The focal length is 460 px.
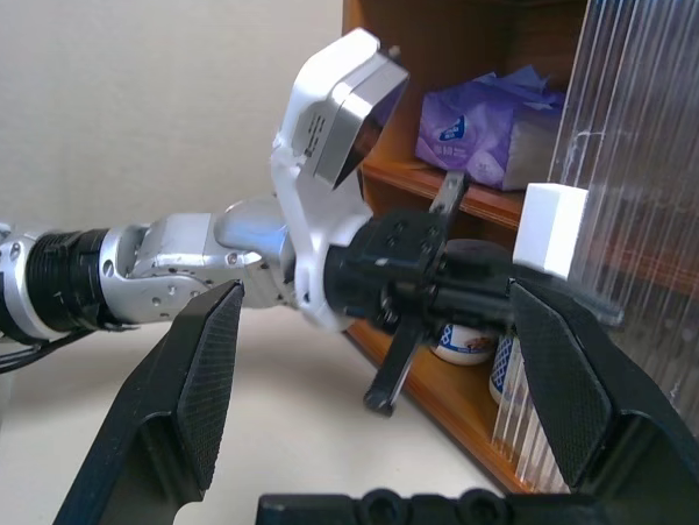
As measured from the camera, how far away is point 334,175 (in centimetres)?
17.1

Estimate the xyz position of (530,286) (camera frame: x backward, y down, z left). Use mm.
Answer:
(-102, 5, -40)

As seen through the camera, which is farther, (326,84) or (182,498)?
(326,84)

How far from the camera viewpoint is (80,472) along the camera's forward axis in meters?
0.06

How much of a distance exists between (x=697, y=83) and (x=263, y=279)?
196mm

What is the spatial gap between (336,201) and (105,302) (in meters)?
0.14

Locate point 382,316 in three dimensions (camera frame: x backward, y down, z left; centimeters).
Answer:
(-18.9, 2.2, -1.3)

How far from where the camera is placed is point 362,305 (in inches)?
7.58

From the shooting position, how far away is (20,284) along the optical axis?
0.755ft

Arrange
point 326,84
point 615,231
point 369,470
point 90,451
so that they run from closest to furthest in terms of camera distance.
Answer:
point 90,451 < point 326,84 < point 615,231 < point 369,470

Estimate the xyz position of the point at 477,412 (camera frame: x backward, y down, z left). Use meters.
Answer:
(-0.332, 0.109, -0.093)

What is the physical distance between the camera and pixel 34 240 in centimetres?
24.3

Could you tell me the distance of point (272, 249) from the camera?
21.6cm

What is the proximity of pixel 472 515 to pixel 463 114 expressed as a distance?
36.0 centimetres

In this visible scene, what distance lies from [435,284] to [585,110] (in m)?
0.11

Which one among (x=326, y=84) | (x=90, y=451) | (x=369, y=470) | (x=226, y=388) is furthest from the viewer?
(x=369, y=470)

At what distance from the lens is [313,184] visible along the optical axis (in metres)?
0.18

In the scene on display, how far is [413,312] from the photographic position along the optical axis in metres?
0.19

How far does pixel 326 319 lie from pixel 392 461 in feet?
0.54

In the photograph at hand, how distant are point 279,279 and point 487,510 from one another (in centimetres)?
17.1

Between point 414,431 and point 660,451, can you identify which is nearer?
point 660,451

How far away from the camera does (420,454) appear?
12.70 inches

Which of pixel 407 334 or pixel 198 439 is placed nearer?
pixel 198 439
